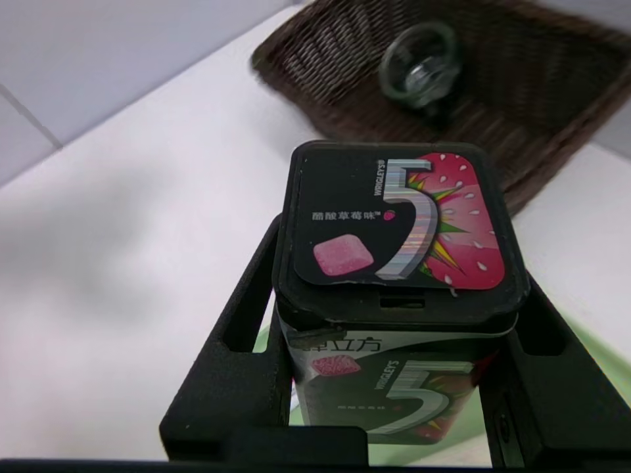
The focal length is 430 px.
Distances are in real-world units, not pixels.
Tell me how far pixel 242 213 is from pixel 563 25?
320 mm

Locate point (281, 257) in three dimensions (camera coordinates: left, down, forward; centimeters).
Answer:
(0.7, 0.4, 8.9)

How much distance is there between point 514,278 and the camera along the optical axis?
8.0 cm

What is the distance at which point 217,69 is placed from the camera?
1.960 feet

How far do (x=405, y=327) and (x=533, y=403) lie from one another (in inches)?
1.01

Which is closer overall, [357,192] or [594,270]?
[357,192]

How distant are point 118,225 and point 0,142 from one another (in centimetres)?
21.7

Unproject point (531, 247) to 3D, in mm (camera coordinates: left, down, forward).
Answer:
(-176, 9, 336)

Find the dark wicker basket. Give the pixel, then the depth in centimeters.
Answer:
(547, 85), 35.5 centimeters

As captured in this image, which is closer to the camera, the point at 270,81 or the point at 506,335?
the point at 506,335

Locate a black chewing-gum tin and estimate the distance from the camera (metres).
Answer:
[399, 263], 0.082 metres

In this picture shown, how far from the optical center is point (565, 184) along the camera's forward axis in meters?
0.361

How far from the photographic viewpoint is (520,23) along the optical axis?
0.342m

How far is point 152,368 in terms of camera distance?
1.189ft

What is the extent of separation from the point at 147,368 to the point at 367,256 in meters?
0.335

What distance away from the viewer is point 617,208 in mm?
337

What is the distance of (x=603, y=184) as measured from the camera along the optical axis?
0.352m

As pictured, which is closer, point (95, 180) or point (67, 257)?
point (67, 257)

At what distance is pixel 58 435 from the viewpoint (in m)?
0.350
